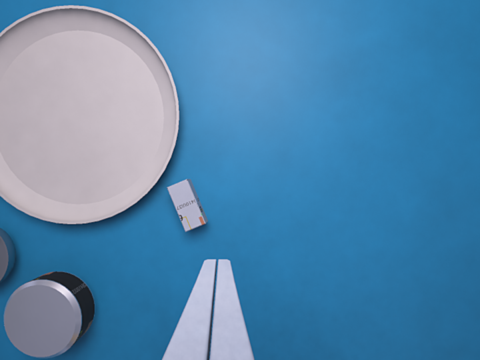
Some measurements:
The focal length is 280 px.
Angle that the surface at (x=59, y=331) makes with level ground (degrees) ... 0
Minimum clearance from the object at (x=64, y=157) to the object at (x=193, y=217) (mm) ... 13
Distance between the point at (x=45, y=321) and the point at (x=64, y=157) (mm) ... 177
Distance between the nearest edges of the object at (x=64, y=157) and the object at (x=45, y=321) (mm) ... 59
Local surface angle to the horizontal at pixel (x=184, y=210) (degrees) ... 0
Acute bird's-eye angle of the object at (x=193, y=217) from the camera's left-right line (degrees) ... 67
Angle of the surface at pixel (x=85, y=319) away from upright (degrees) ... 0
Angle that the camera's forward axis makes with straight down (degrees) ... 2
